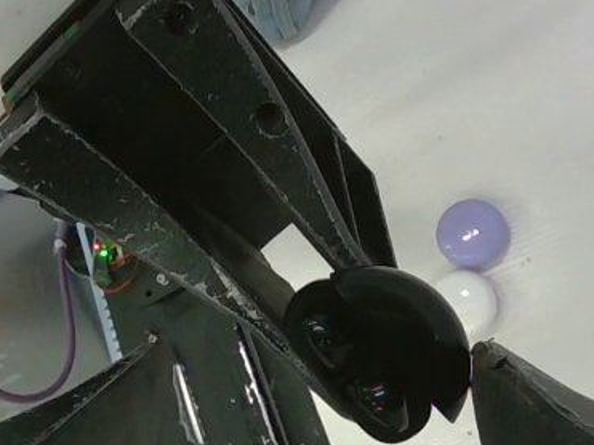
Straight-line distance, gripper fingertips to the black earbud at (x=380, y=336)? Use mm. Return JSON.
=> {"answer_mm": 17}
